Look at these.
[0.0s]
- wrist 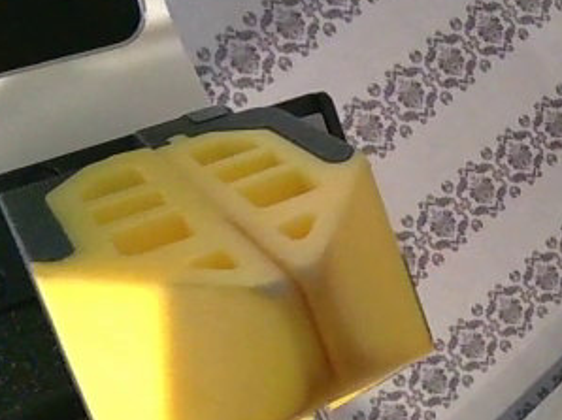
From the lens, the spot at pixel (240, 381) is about 8.9 cm away.
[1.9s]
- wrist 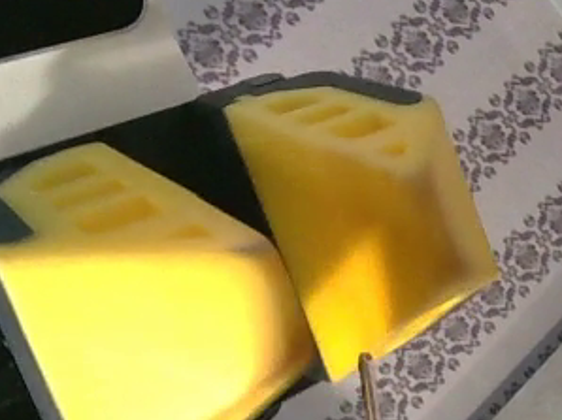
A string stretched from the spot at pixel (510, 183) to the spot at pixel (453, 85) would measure 13.0 cm.
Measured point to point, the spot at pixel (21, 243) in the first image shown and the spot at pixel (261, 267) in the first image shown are 3.9 cm apart.
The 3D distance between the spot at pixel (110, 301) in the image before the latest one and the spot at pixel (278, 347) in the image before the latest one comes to 2.3 cm.
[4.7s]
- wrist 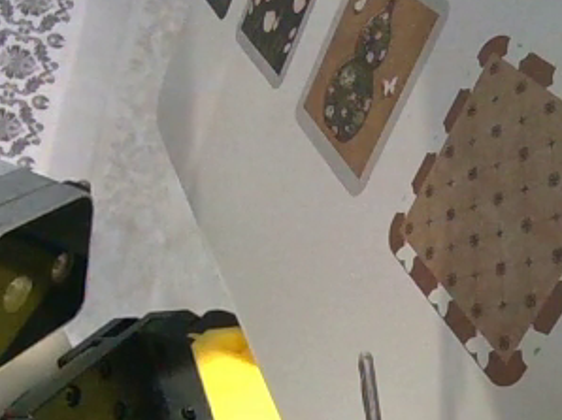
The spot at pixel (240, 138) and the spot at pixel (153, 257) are 31.9 cm apart.
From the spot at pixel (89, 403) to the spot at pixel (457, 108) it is 16.1 cm.
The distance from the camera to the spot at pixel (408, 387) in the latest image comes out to 11.3 cm.
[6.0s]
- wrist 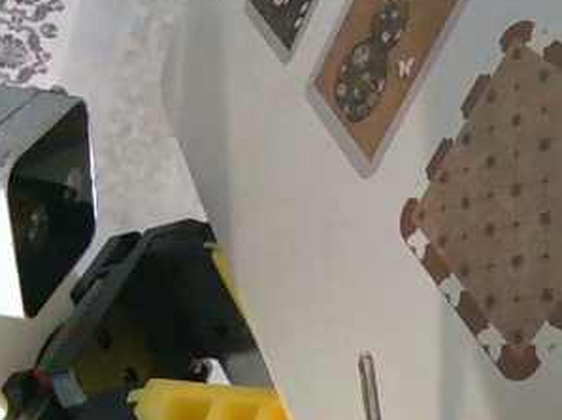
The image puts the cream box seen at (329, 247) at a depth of 13.8 cm.
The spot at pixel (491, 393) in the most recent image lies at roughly 9.4 cm from the camera.
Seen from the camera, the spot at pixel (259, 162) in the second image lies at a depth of 13.9 cm.
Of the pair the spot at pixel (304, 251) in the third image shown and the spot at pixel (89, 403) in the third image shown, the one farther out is the spot at pixel (89, 403) in the third image shown.
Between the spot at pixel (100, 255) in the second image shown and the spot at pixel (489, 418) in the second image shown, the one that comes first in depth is the spot at pixel (100, 255) in the second image shown.
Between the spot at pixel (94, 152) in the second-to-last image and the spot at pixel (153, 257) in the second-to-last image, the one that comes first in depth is the spot at pixel (153, 257) in the second-to-last image.
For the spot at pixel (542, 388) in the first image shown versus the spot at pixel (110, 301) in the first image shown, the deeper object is the spot at pixel (542, 388) in the first image shown.
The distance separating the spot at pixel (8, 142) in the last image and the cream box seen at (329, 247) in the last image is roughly 7.1 cm.
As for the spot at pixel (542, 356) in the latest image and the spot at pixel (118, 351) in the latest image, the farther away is the spot at pixel (118, 351) in the latest image.
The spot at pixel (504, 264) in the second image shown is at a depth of 83.4 cm.
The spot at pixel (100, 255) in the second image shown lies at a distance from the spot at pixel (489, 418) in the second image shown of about 82.6 cm.
